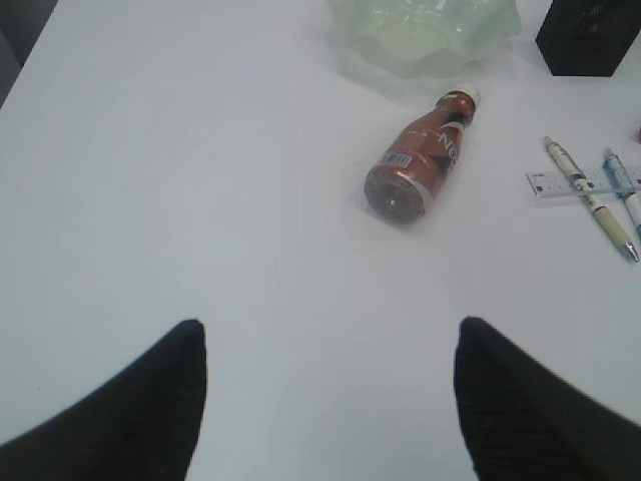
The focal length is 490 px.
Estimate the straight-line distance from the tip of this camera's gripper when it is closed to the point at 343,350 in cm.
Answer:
24.1

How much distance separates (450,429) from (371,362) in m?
0.066

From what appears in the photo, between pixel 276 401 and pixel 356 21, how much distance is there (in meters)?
0.448

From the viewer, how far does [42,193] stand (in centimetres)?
42.7

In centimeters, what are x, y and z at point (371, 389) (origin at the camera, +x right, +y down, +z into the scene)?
(3.4, 11.3, 33.8)

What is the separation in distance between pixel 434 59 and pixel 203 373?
51.5 centimetres

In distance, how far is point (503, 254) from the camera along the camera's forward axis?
411 millimetres

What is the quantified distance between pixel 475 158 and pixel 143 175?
1.020ft

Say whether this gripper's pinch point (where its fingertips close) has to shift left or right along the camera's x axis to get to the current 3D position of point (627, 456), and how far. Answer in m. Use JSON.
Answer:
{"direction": "right", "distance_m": 0.038}

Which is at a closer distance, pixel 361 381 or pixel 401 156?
pixel 361 381

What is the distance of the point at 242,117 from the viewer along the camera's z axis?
49.8cm

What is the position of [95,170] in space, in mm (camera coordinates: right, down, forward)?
(-203, -48, 445)

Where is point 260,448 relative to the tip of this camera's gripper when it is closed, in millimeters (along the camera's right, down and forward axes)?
(-40, 110, 193)

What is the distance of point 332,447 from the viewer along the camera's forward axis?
0.316 m

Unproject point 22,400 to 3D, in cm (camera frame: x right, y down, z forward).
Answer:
(-19.5, 11.5, 32.4)

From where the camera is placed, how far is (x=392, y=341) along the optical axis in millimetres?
360

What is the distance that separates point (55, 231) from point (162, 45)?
0.265 metres

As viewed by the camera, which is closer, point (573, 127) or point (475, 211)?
point (475, 211)

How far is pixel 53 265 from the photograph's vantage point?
38.5 cm

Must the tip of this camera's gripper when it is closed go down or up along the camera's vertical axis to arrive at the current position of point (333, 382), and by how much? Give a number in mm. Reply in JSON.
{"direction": "down", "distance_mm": 77}

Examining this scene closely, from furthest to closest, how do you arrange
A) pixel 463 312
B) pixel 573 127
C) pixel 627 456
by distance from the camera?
pixel 573 127, pixel 463 312, pixel 627 456

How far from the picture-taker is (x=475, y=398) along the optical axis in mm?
105

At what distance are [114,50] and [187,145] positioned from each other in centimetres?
17.6

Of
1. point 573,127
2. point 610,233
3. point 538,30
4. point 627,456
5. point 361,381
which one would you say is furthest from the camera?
point 538,30

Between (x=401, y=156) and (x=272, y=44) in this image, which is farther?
(x=272, y=44)

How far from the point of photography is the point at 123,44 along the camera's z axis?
0.561 metres

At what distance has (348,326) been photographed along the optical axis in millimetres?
365
